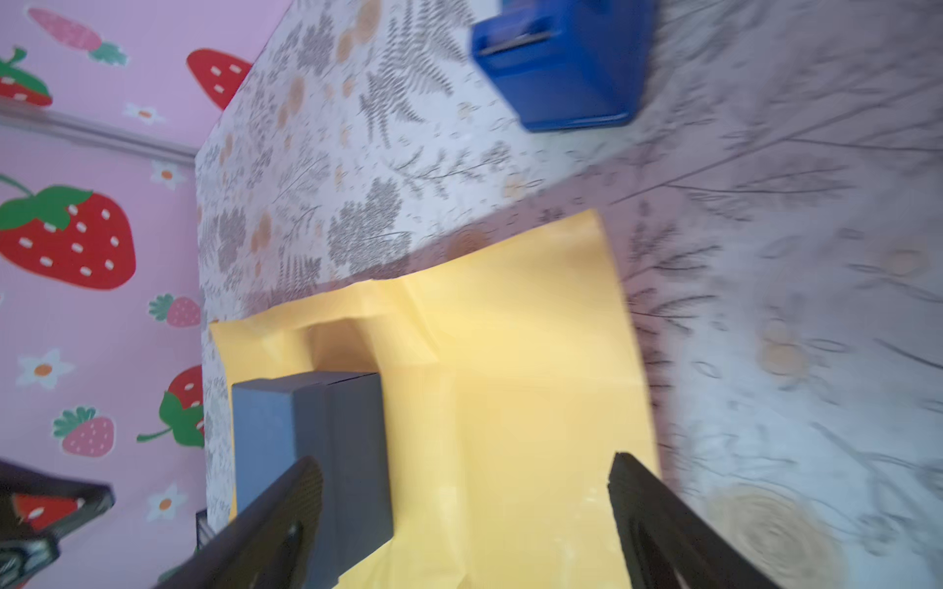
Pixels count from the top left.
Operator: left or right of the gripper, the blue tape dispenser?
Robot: right
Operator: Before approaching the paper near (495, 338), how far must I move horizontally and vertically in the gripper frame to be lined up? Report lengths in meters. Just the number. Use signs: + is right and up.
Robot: (0.02, -0.03)
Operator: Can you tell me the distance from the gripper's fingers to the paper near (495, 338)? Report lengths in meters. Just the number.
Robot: 0.11
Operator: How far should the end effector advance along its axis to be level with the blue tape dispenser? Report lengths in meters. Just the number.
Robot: 0.08
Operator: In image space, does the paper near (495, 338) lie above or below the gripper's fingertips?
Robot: above
